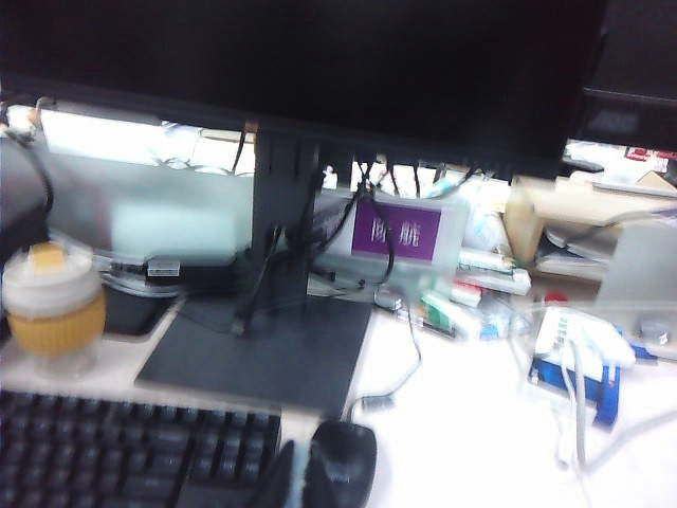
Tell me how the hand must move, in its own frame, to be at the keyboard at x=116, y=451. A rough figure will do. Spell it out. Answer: Eighteen centimetres to the left, twenty-five centimetres down, twenty centimetres forward
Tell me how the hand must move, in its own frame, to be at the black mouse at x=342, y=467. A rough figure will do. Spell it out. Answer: Zero centimetres to the right, twenty-seven centimetres down, twenty centimetres forward
